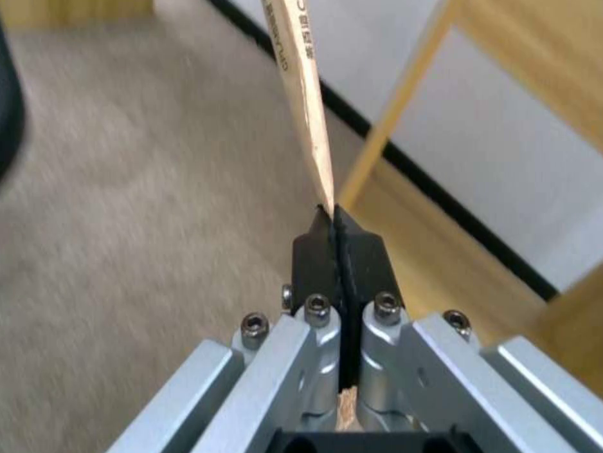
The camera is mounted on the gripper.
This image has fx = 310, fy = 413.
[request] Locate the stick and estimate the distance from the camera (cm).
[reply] (304,94), 13.1cm
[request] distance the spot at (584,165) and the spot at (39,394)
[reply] 127.2cm
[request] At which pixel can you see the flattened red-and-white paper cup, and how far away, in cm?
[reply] I can't see the flattened red-and-white paper cup here.
